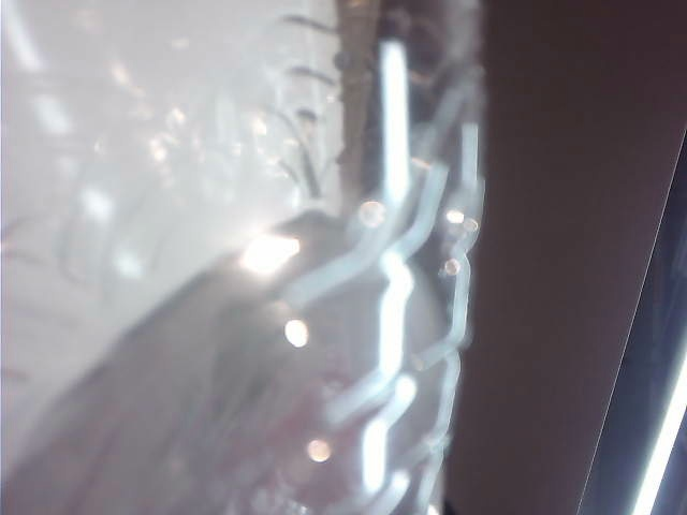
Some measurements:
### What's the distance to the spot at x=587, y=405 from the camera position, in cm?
Roughly 51 cm from the viewpoint.

